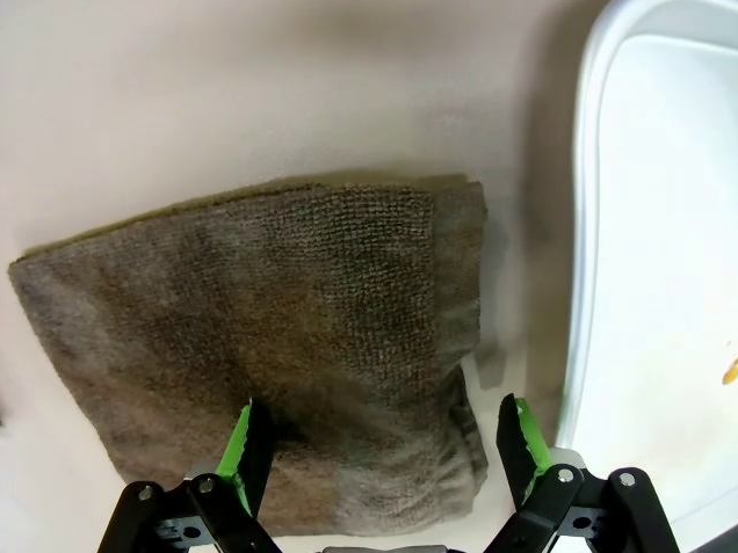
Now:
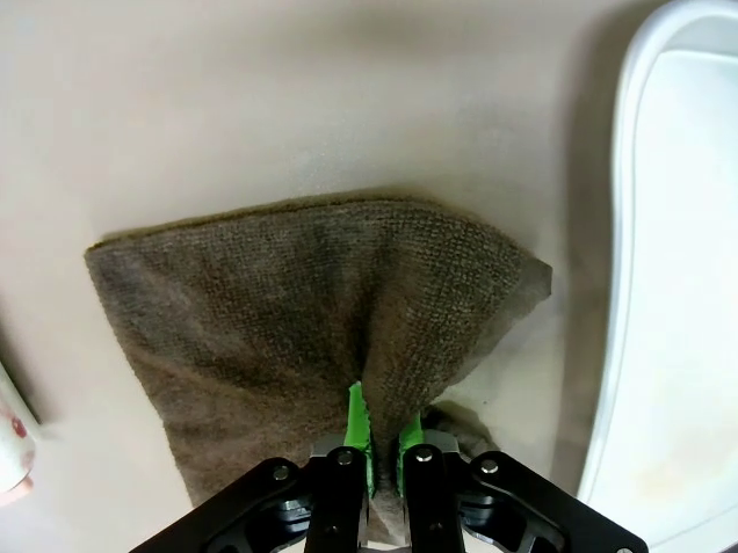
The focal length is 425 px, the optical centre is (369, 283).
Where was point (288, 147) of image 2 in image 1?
[232, 136]
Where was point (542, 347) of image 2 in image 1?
[500, 344]
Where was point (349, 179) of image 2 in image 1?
[295, 168]
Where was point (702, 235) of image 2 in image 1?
[670, 230]
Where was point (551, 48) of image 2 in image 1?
[510, 32]
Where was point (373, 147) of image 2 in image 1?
[319, 136]
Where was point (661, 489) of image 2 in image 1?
hidden
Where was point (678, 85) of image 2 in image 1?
[645, 73]
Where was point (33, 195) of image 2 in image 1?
out of view
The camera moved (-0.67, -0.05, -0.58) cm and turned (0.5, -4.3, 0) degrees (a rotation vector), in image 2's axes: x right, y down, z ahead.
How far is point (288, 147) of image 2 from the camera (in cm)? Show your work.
In image 1: (232, 136)
Lens distortion: too large to triangulate
Depth by eye ≈ 12.3 cm
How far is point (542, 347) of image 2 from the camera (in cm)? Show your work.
In image 1: (500, 344)
Lens distortion: too large to triangulate
Depth by eye ≈ 15.2 cm
